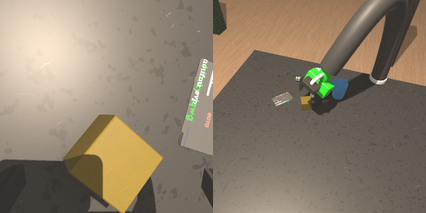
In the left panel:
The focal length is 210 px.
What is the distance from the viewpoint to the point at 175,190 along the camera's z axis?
0.633 ft

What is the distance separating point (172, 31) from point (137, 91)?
0.220 feet

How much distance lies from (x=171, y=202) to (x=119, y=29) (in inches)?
6.29

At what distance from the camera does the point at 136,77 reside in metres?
0.186

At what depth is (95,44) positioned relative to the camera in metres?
0.177

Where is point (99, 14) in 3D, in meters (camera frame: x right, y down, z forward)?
(-0.005, -0.077, 0.179)

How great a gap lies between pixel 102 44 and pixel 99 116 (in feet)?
0.196

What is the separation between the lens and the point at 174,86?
19.6cm

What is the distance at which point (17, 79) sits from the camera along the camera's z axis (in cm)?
16.0

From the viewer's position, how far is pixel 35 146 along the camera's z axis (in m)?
0.162

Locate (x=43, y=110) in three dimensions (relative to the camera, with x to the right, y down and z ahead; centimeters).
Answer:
(-4.8, 0.3, 16.4)

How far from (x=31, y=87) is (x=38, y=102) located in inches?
0.50

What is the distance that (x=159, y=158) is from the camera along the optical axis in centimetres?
14.1

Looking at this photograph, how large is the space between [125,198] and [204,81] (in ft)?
0.441

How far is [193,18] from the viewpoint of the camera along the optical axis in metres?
0.204

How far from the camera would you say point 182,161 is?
0.642ft

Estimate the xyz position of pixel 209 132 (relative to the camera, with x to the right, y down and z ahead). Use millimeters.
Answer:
(99, 25, 204)

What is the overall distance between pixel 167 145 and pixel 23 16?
158 millimetres
